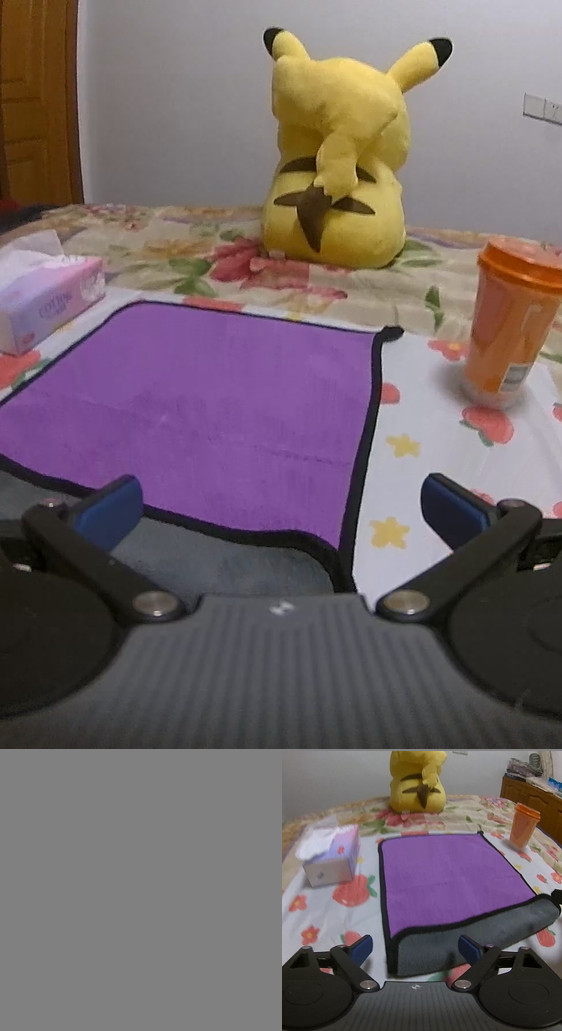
> Report the depth value at the bed at pixel (314, 914). Round it.
21 centimetres.
> distance from camera to the spot at (402, 980)? Round it.
16 centimetres.
> Tell me how far into the scene the spot at (353, 826) sits, measured from the camera. Round it.
33 centimetres.
> Camera distance of the spot at (475, 875)? Round it.
30 centimetres.
> How far into the scene is the spot at (479, 874), counting from the camera? Round it.
30 centimetres.
> I'd like to know the distance between the spot at (364, 941) and the bed at pixel (314, 914). Round it.
16 centimetres.
